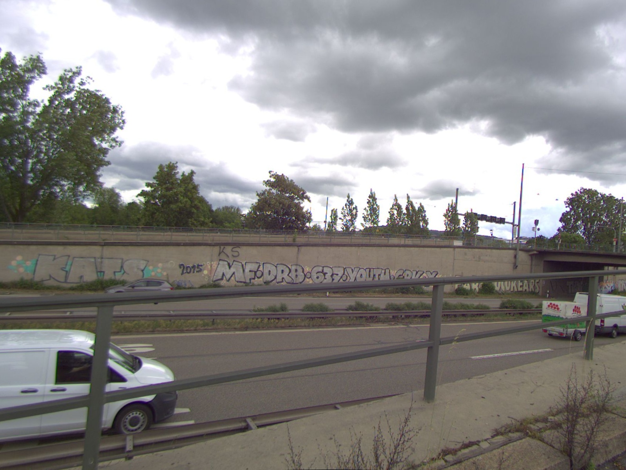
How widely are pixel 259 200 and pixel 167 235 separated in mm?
11548

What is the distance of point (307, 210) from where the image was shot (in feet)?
158

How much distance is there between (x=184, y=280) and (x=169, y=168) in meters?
18.4

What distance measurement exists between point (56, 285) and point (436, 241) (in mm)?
45150

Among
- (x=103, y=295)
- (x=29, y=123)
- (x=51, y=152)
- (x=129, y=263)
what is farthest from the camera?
(x=51, y=152)

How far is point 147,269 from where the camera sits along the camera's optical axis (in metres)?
31.1

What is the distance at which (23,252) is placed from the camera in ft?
90.7

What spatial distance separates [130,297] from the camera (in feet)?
84.5

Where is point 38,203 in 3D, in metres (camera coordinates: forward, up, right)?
(43.24, 3.20, -29.42)

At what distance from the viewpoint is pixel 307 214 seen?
156 ft

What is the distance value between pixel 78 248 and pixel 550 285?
62.5m

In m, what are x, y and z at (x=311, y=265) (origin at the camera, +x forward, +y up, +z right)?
(38.00, -2.88, -0.09)

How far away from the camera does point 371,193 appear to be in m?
55.3

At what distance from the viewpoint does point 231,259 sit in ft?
112

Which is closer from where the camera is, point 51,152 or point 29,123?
point 29,123

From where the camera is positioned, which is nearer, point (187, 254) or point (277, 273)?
point (187, 254)

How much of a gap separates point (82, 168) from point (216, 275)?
21389 mm

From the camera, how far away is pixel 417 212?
200 feet

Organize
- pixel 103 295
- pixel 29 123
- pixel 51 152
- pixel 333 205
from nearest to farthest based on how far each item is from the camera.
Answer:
pixel 103 295 → pixel 29 123 → pixel 51 152 → pixel 333 205

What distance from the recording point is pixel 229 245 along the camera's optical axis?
34.1 metres

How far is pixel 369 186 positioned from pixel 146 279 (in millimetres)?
34619

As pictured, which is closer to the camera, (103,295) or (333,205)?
(103,295)

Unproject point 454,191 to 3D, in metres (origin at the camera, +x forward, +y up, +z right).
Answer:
(72.90, 8.10, 27.43)
